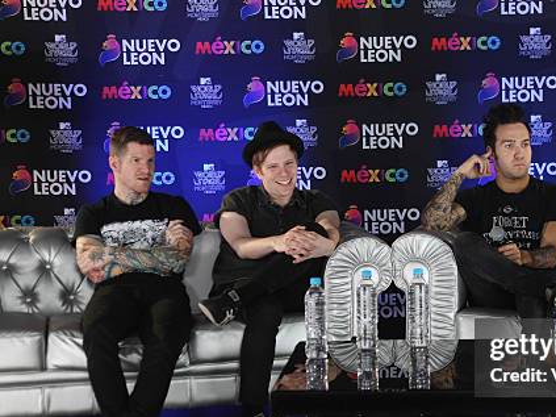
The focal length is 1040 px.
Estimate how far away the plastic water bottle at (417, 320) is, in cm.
304.3
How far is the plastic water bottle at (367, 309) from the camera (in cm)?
302.7
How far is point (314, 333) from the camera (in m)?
3.068
